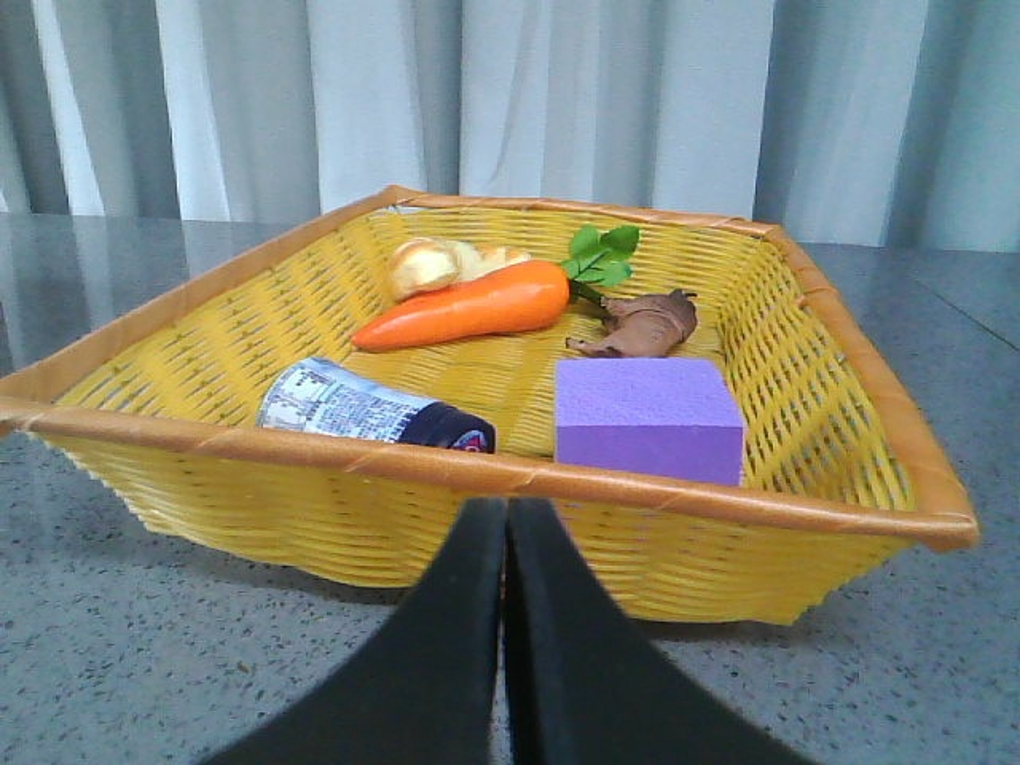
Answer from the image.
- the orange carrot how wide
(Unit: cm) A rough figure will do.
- 3 cm
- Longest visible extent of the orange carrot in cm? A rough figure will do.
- 12 cm
